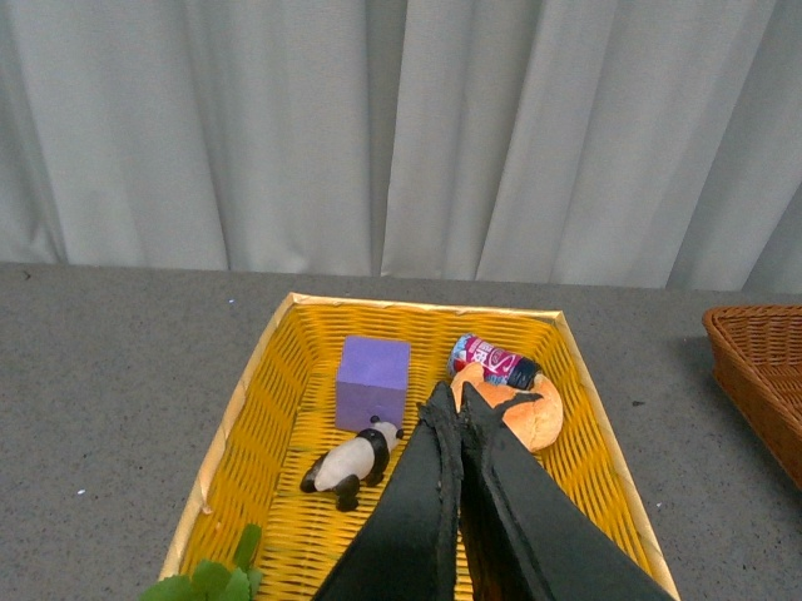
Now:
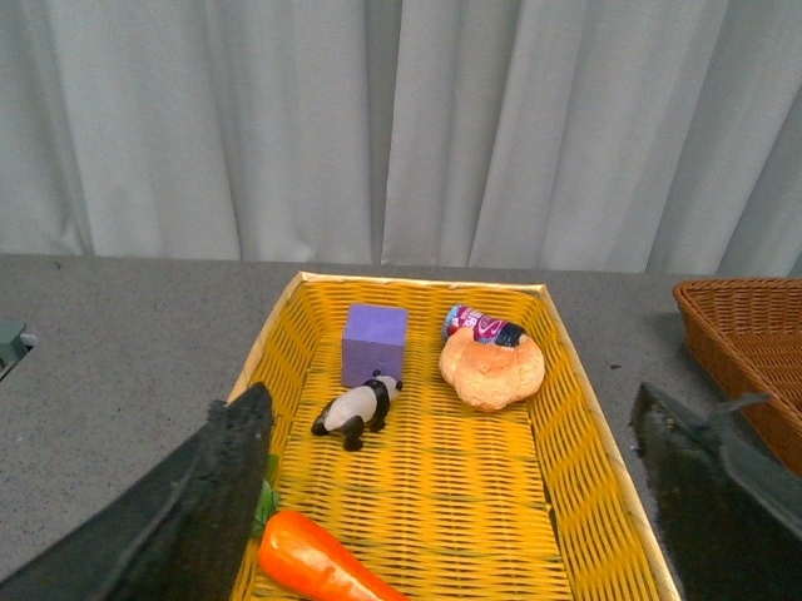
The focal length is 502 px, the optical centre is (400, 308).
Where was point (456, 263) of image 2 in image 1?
[462, 276]
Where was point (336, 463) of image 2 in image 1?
[328, 527]
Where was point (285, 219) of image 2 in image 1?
[276, 227]
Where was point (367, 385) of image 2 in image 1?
[364, 436]
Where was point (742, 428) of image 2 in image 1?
[781, 482]
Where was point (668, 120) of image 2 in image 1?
[702, 125]
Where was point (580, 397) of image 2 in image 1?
[605, 455]
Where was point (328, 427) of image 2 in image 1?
[319, 487]
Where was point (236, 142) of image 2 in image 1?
[221, 143]
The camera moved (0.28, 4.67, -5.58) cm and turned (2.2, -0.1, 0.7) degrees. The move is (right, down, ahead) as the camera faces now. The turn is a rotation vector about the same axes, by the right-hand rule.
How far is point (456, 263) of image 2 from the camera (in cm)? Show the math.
Match in image 1: (462, 276)
Lens distortion: small
Corrected for the turn = (462, 276) rotated by (-2.2, 0.1, -0.7) degrees = (463, 295)
Parallax in y = 295 - 263 = 32 px
Pixels from centre = 295 - 308 = -13 px
Depth = (focal length × move down - pixels from centre × move ahead) / parallax = (502 × 4.67 - (-13) × (-5.58)) / 32 = (2344.34 - 72.54) / 32 = 2271.8 / 32 = 71.0 cm
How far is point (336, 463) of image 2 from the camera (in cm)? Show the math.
Match in image 1: (328, 527)
Lens distortion: small
Corrected for the turn = (328, 527) rotated by (-2.2, 0.1, -0.7) degrees = (330, 551)
Parallax in y = 551 - 463 = 88 px
Pixels from centre = 551 - 308 = 243 px
Depth = (focal length × move down - pixels from centre × move ahead) / parallax = (502 × 4.67 - 243 × (-5.58)) / 88 = (2344.34 - (-1355.94)) / 88 = 3700.28 / 88 = 42.0 cm
